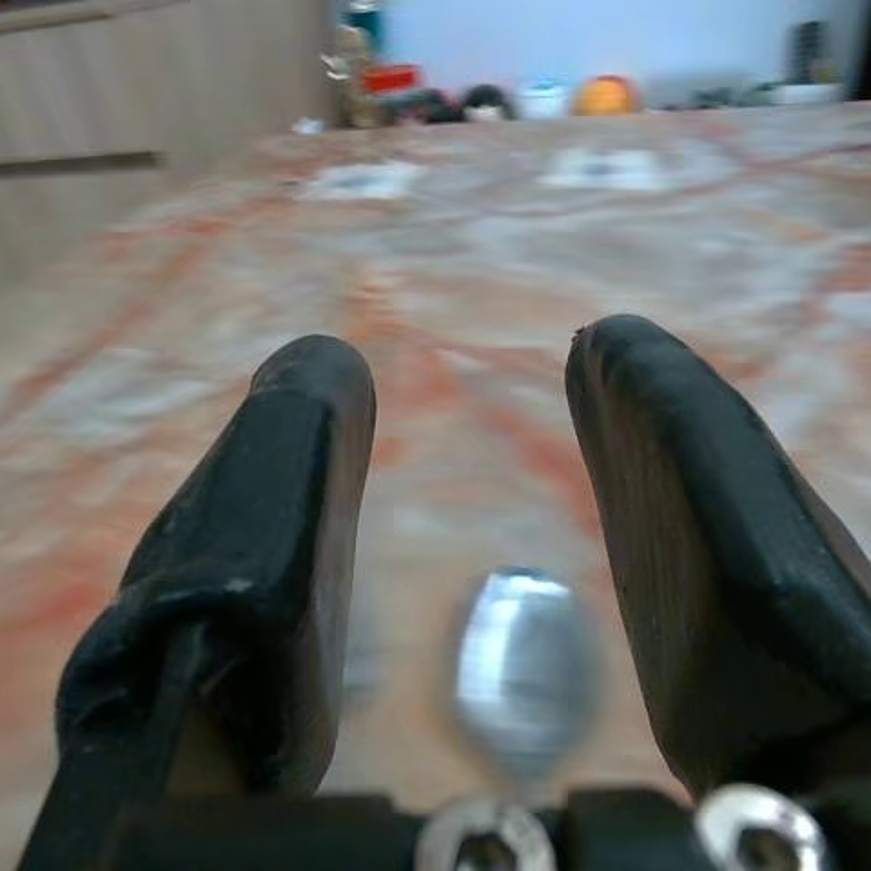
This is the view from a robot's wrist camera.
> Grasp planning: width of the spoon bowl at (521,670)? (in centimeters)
3.6cm
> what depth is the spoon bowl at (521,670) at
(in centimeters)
18.6cm
